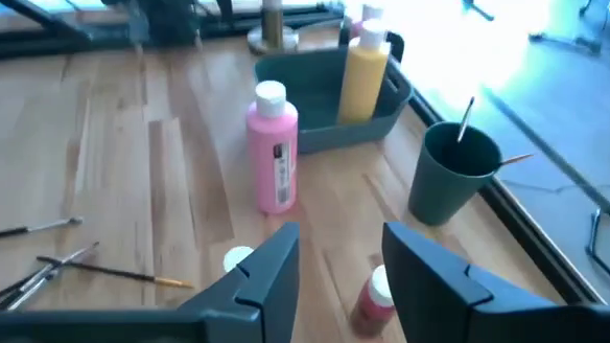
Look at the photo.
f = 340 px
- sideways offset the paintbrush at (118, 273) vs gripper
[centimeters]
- left by 21.3 centimeters
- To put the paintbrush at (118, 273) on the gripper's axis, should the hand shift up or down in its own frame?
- down
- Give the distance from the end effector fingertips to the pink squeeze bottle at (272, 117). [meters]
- 0.213 meters
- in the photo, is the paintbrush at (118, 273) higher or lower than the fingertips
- lower
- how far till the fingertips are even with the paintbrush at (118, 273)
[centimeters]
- 19.1 centimeters
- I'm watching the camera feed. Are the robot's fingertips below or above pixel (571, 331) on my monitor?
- above
